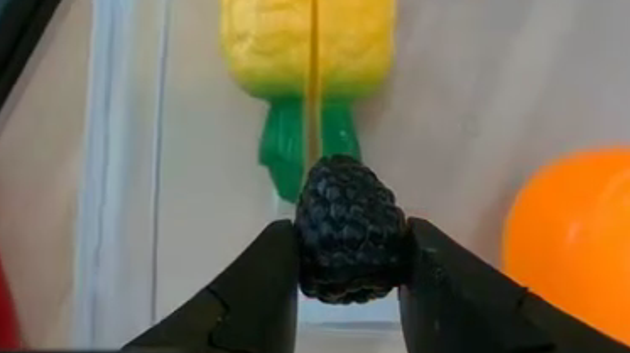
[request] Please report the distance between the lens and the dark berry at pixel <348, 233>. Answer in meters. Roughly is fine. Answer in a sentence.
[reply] Looking through the camera, the dark berry at pixel <348, 233> is about 0.10 meters away.
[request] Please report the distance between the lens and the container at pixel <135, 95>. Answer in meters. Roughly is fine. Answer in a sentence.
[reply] Looking through the camera, the container at pixel <135, 95> is about 0.18 meters away.
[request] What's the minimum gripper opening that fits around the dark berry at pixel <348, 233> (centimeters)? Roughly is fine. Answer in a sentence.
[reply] The dark berry at pixel <348, 233> has a width of 2 centimeters.
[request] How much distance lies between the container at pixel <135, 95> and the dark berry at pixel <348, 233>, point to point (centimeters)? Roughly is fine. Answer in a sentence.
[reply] As the crow flies, the container at pixel <135, 95> to the dark berry at pixel <348, 233> is 11 centimeters.
